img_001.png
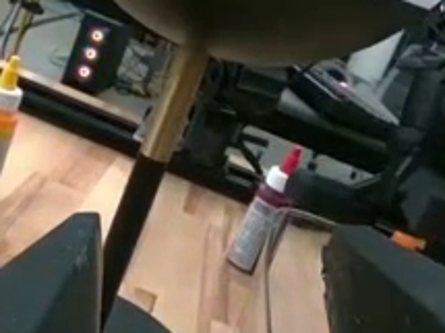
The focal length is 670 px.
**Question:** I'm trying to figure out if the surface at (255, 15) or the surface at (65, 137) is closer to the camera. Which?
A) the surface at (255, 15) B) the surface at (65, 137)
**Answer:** A) the surface at (255, 15)

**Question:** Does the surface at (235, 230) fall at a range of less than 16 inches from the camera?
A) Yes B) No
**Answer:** B) No

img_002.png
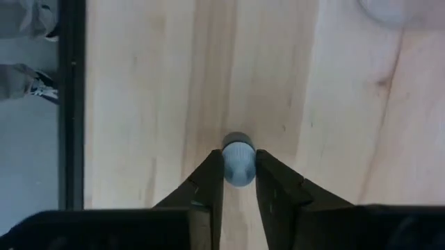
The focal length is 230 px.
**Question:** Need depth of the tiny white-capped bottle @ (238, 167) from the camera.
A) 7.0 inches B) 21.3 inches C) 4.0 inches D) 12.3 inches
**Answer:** C) 4.0 inches

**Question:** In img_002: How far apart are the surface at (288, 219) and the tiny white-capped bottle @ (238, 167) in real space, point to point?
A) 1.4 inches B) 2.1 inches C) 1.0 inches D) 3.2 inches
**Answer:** A) 1.4 inches

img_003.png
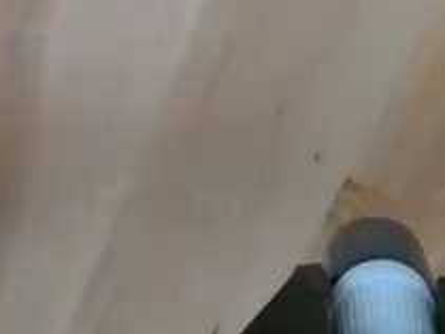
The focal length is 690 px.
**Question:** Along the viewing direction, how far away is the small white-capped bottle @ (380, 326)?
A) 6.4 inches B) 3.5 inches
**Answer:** B) 3.5 inches

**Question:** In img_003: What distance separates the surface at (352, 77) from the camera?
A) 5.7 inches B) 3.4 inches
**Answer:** A) 5.7 inches

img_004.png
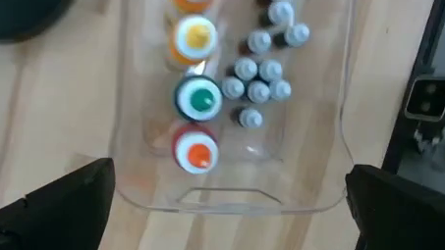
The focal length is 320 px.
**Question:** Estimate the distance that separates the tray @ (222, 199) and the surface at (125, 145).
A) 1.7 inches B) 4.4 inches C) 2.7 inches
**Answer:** B) 4.4 inches

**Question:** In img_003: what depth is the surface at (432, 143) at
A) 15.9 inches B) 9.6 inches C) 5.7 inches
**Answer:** C) 5.7 inches

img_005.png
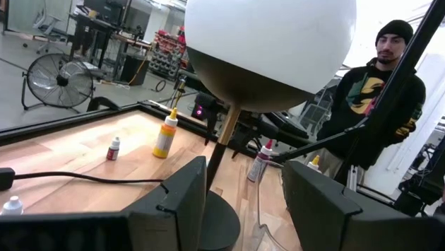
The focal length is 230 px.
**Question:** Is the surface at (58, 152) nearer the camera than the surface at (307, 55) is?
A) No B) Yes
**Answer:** A) No

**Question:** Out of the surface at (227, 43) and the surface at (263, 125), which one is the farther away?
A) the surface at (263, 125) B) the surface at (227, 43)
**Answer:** A) the surface at (263, 125)

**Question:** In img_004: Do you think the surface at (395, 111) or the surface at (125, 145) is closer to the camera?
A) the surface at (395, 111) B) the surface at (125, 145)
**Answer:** B) the surface at (125, 145)

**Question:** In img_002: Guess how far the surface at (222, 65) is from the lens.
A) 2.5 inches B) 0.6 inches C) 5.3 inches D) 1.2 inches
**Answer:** C) 5.3 inches

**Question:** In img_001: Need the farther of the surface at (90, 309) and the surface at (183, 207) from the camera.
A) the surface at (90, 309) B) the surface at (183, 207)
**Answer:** B) the surface at (183, 207)

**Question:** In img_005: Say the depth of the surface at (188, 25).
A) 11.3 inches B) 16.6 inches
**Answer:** A) 11.3 inches

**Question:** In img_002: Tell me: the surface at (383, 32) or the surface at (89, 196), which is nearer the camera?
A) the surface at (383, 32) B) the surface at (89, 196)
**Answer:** A) the surface at (383, 32)

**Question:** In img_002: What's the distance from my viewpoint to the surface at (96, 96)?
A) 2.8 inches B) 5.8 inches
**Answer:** B) 5.8 inches

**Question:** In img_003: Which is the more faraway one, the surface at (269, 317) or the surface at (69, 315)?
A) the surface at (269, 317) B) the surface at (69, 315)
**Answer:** B) the surface at (69, 315)

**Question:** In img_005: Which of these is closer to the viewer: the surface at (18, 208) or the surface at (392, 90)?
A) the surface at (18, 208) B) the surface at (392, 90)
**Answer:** A) the surface at (18, 208)

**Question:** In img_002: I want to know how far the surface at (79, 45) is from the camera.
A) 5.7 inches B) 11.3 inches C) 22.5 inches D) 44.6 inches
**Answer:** A) 5.7 inches

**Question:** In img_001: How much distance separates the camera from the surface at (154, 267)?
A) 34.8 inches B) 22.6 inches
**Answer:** B) 22.6 inches

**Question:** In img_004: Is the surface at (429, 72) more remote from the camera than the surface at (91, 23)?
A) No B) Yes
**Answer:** B) Yes

